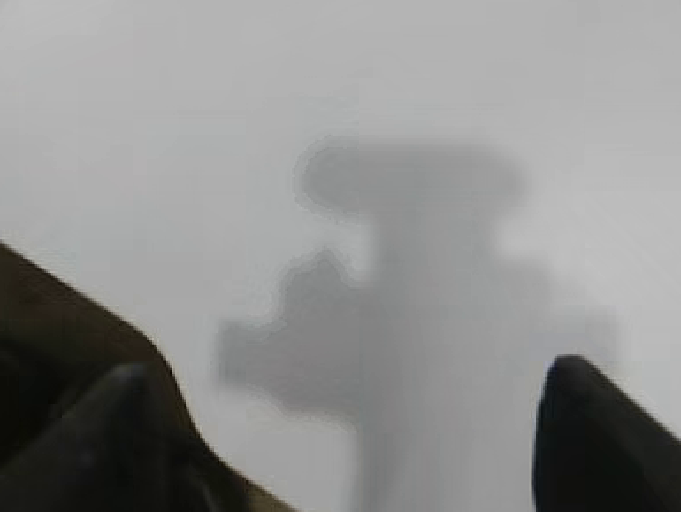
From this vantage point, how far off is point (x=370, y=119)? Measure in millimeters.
about 354 millimeters
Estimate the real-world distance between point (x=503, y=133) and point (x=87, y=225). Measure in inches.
about 6.7 inches
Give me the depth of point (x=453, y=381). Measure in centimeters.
about 32.8 centimeters
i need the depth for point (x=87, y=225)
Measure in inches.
about 13.6 inches
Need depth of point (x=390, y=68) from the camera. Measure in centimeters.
about 36.0 centimeters
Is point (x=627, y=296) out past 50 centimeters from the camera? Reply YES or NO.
NO
